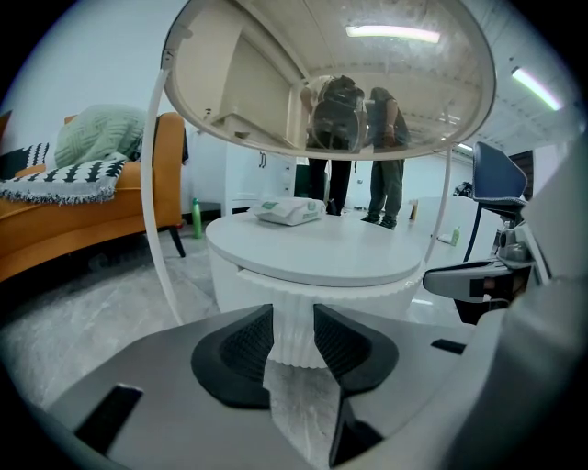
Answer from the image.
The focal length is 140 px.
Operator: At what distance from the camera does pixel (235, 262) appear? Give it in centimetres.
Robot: 12.9 cm.
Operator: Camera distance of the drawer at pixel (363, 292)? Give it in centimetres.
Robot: 10.3 cm.
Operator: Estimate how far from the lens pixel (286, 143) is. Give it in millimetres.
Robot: 470 mm.
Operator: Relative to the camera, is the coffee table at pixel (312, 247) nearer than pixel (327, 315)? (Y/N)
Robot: N.
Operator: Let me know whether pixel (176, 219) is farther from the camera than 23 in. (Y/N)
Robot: N.
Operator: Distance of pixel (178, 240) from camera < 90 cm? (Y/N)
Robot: Y.
